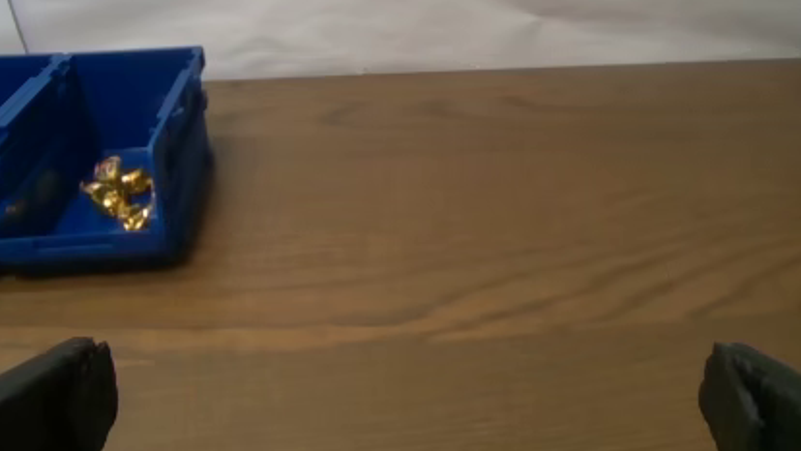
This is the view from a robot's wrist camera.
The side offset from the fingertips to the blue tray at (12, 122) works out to 233 mm left.
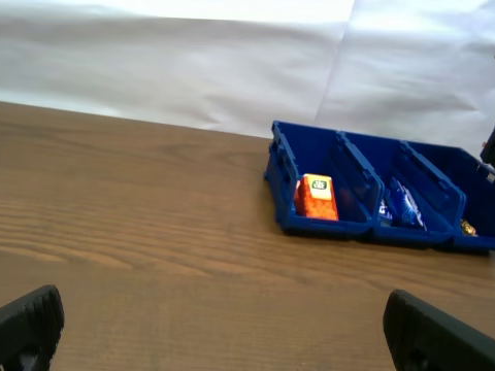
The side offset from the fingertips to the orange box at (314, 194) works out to 96 mm right.
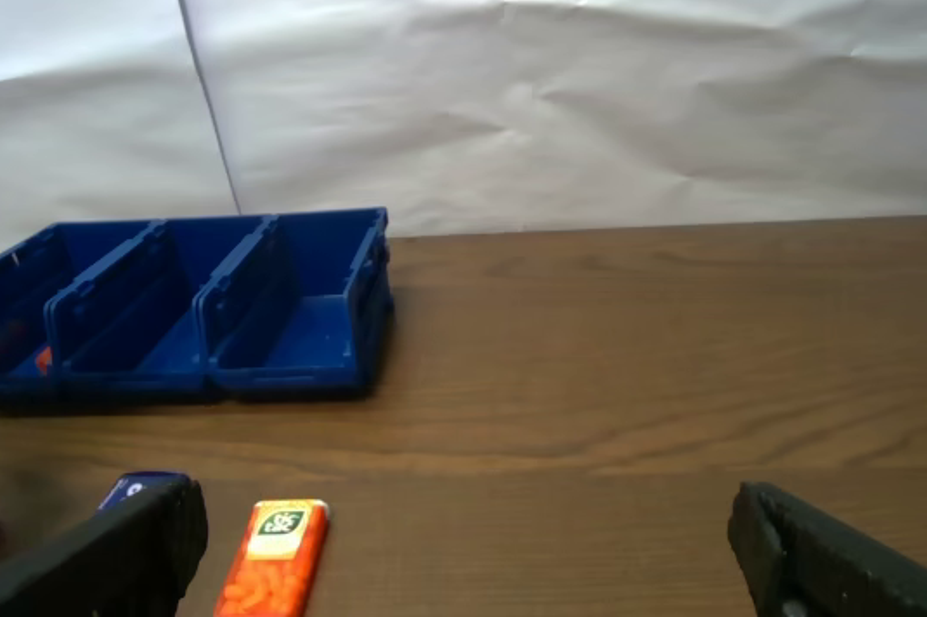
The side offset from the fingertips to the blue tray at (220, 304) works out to 170 mm left.
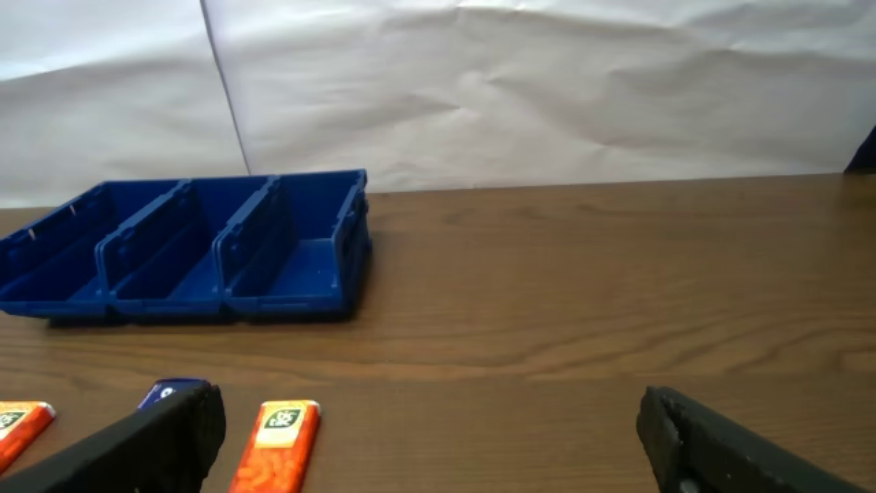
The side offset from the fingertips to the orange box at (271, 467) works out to 94 mm left.
